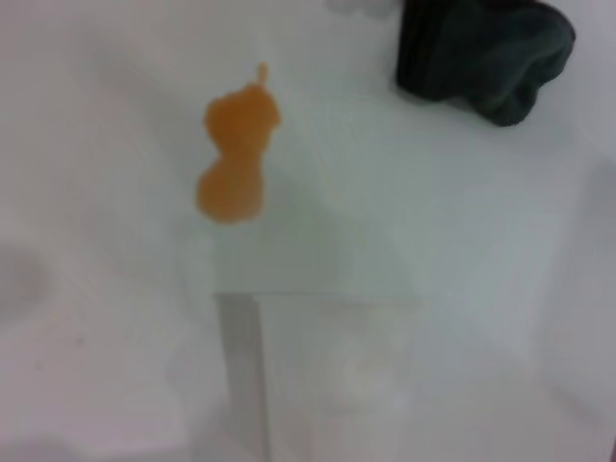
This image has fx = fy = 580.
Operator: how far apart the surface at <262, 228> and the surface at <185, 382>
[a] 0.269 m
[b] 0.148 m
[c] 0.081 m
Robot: c
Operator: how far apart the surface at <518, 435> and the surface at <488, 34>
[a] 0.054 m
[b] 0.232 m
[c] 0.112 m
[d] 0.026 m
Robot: b
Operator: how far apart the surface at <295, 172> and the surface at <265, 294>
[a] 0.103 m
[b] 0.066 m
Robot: b
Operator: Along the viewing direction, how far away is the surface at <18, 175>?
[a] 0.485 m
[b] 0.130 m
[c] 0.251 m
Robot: c
